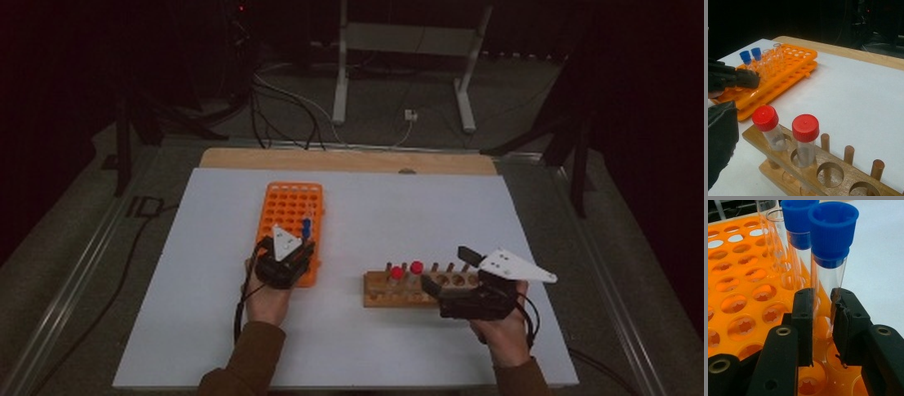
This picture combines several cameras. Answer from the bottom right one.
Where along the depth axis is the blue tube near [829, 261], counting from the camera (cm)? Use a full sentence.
Relative to the camera, the blue tube near [829, 261] sits at a depth of 5.7 cm.

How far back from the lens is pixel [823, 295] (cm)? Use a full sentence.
The distance from the camera to pixel [823, 295] is 7.1 cm.

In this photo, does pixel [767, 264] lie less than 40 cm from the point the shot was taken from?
yep

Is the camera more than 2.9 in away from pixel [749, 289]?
yep

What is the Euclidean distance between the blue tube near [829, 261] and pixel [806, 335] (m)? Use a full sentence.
The distance of the blue tube near [829, 261] from pixel [806, 335] is about 0.034 m.

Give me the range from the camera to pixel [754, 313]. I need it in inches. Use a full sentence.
In this image, the depth of pixel [754, 313] is roughly 4.6 in.

